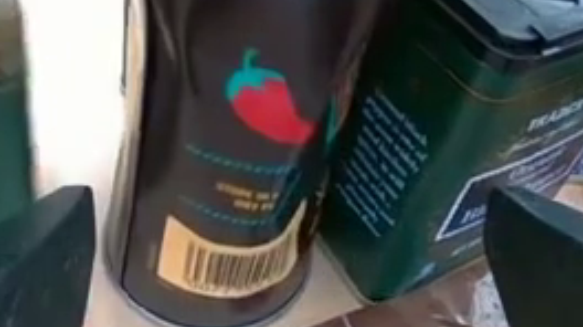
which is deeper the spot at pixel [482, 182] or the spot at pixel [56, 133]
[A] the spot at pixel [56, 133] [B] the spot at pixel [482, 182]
[A]
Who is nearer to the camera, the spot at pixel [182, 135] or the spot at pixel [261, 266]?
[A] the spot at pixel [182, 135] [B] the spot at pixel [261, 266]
[A]
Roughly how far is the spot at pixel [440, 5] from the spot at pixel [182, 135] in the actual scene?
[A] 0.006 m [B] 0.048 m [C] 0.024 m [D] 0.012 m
[B]
